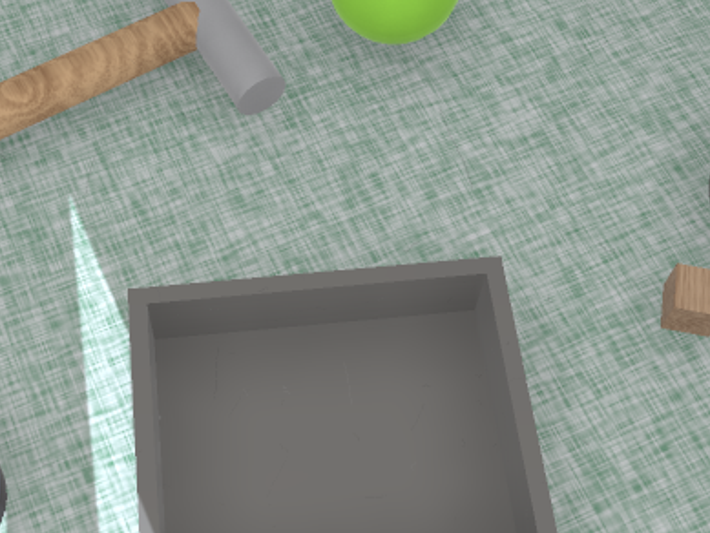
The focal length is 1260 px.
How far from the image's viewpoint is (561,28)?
65.5 centimetres

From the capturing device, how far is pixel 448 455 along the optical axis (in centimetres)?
54.4

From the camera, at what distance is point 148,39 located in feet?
1.996

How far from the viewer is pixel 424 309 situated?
568mm

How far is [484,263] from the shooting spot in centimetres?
54.5

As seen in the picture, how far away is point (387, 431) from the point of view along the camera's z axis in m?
0.548

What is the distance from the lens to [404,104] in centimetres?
62.8

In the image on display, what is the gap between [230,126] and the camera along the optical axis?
617mm
